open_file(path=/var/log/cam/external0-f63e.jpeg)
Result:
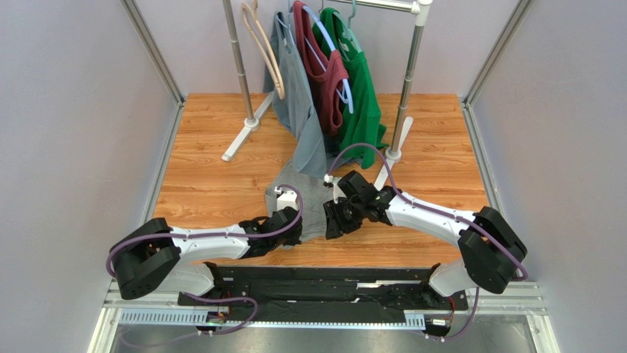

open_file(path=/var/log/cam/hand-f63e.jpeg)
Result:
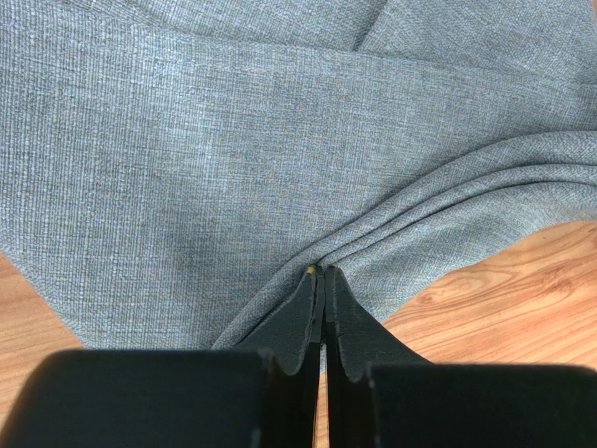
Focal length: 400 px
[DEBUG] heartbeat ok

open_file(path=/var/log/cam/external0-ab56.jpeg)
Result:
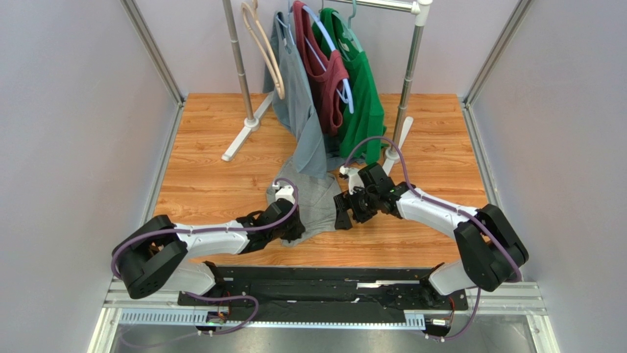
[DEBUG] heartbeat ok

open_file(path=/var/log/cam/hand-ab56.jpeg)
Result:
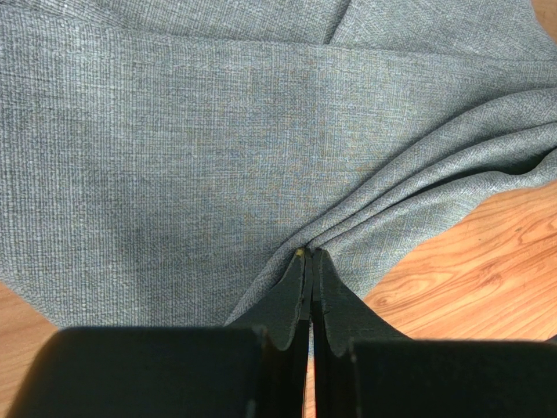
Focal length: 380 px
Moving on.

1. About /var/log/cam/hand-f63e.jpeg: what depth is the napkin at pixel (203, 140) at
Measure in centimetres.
13.6 centimeters.
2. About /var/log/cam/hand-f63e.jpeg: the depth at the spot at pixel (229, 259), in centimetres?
14.4 centimeters.
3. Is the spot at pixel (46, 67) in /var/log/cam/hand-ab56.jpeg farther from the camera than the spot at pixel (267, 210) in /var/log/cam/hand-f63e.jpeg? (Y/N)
N.
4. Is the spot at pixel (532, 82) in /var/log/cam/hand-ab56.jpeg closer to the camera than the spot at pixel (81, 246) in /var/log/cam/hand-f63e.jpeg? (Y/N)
N.
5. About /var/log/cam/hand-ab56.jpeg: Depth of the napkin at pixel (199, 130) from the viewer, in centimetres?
13.3 centimeters.
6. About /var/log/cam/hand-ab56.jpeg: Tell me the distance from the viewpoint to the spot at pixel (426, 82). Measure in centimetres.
15.3 centimeters.
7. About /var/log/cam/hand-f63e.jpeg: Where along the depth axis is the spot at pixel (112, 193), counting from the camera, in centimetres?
13.2 centimeters.
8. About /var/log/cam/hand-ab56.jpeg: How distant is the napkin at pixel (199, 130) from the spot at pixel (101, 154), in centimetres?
3.2 centimeters.
